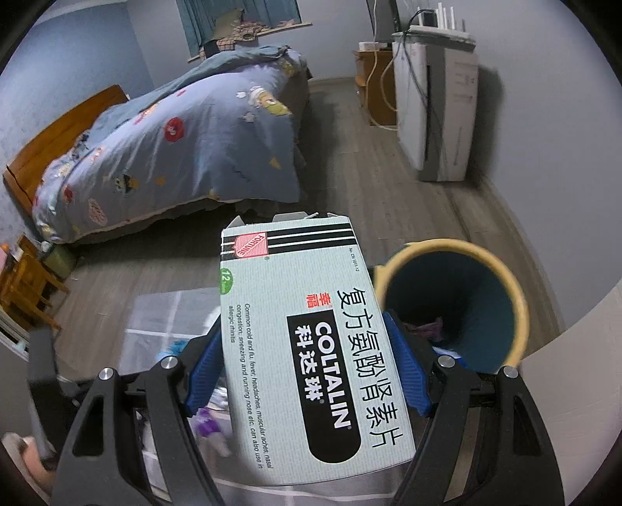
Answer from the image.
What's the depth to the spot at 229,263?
4.4 in
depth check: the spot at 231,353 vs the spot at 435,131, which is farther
The spot at 435,131
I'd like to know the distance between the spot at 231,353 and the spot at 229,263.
1.7 in
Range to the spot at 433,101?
24.2 in
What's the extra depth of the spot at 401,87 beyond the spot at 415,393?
28.8 in
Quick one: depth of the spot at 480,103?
23.6 in
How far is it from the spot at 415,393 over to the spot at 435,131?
36.1 in
